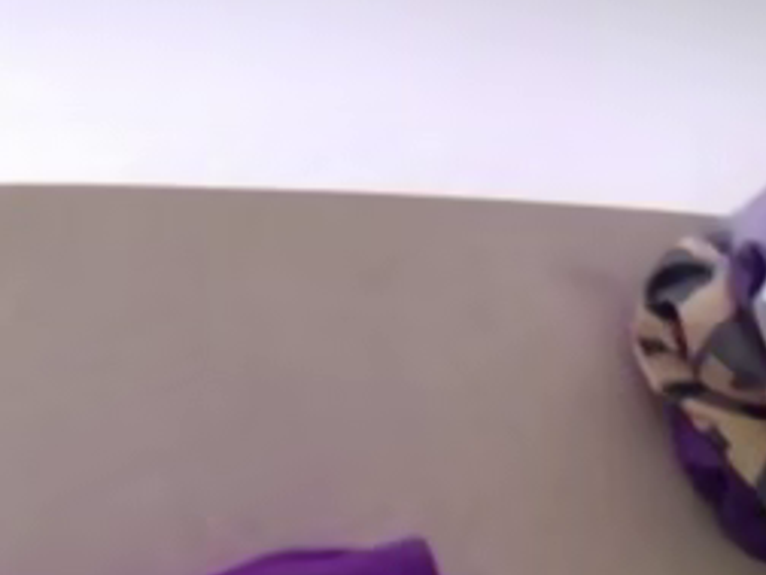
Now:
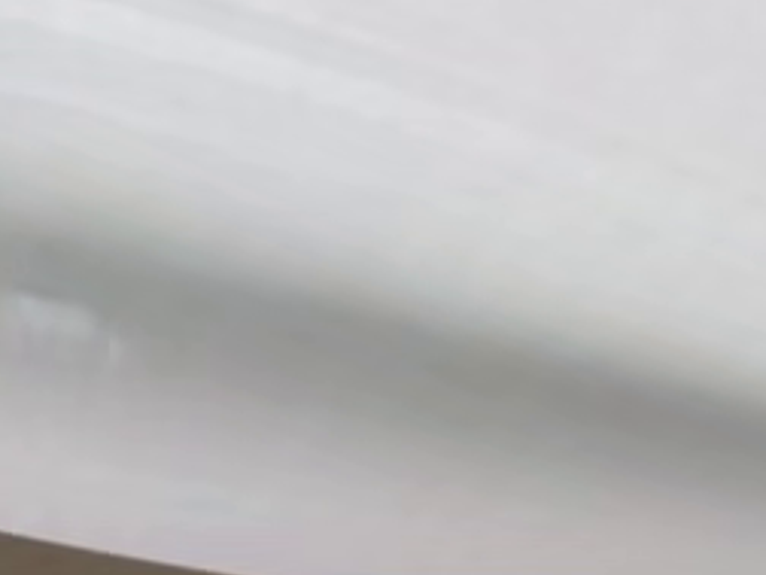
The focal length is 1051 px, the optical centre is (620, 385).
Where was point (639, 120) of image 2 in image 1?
out of view
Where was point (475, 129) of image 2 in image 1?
out of view
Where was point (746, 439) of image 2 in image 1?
out of view
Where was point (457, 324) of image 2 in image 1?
out of view
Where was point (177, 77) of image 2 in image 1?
out of view
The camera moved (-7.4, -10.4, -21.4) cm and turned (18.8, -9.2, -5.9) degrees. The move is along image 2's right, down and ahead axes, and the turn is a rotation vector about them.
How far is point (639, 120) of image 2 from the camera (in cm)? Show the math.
Same point in image 1: out of view, so can't triangulate
Depth by eye ≈ 42.4 cm
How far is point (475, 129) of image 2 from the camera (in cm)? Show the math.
Same point in image 1: out of view, so can't triangulate
Depth by eye ≈ 41.1 cm
